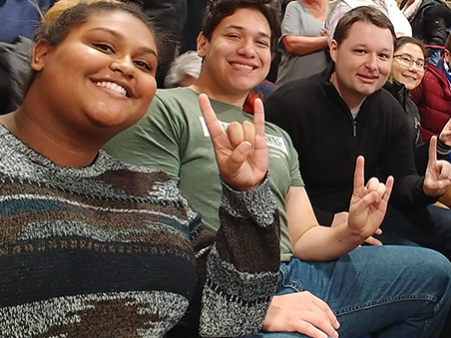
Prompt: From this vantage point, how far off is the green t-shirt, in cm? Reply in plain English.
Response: The green t-shirt is at a depth of 242 cm.

